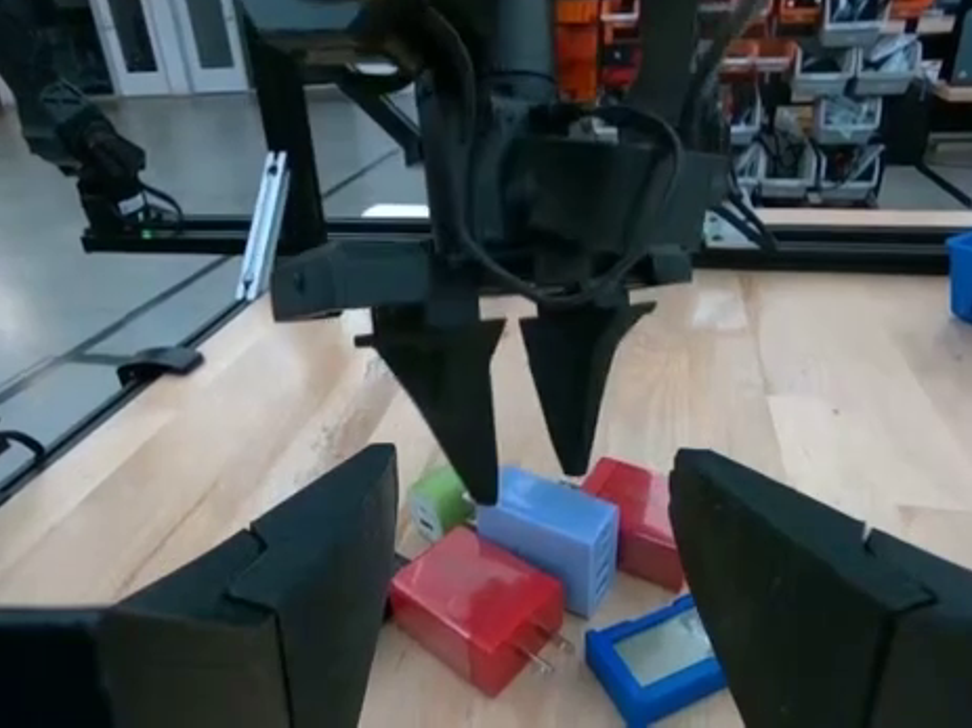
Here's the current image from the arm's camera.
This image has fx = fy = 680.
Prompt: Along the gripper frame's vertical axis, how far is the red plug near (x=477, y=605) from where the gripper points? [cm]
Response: 12.7 down

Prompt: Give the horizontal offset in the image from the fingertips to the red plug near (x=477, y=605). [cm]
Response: 0.6 to the left

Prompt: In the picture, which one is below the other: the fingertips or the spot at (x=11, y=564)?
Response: the spot at (x=11, y=564)

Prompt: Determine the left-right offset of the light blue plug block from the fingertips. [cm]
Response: 2.3 to the right

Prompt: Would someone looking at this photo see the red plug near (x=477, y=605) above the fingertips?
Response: no

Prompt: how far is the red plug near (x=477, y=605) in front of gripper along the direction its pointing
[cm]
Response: 11.6

